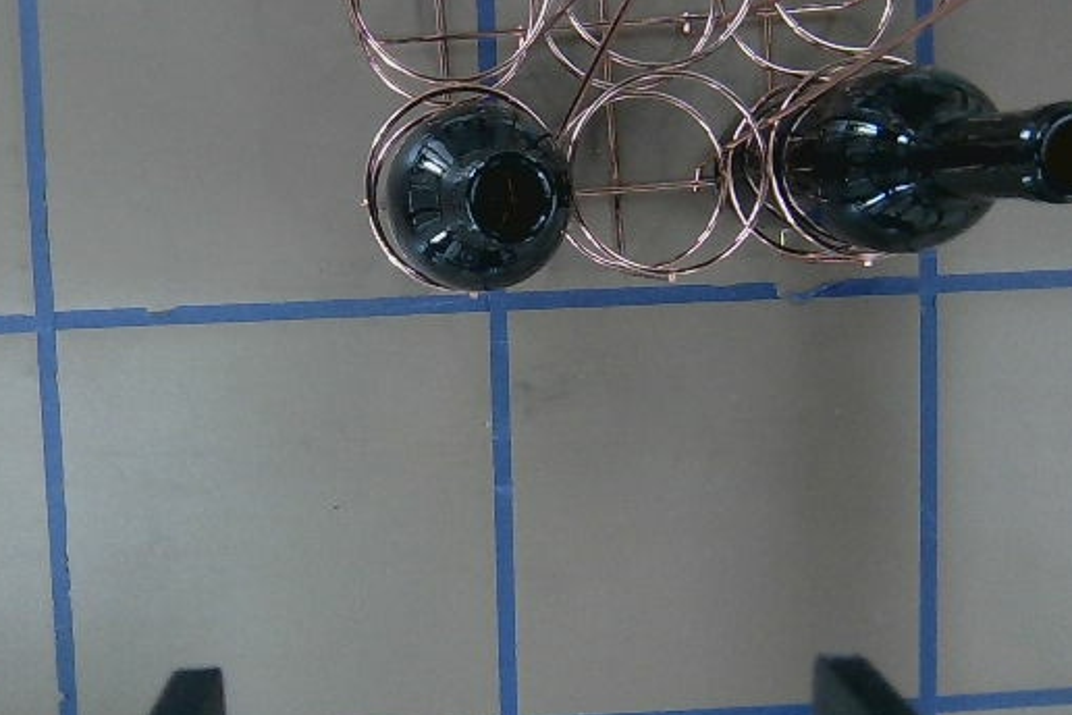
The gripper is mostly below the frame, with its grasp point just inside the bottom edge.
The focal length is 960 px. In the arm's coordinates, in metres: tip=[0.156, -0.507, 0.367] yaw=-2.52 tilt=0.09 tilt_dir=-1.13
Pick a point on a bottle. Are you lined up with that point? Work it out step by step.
Bottle: at (480, 177)
Where the gripper would land: (455, 429)
Gap right in the image ≈ 0.001 m
Gap up in the image ≈ 0.100 m
Image right, in the arm's axes = (cos(yaw), sin(yaw)) = (cos(-2.52), sin(-2.52)) = (-0.813, -0.582)
Image up, in the arm's axes = (-sin(yaw), cos(yaw)) = (0.582, -0.813)
Move = gap right * image right + gap up * image up = 0.001 * (-0.813, -0.582) + 0.100 * (0.582, -0.813) = (0.057, -0.082) m
New position = tip + move = (0.156, -0.507) + (0.057, -0.082) = (0.213, -0.589) m
Distance to move = sqrt(0.057^2 + (-0.082)^2) = 0.100 m
Lined up (within 0.02 m)? 0.100 >= 0.02, so no
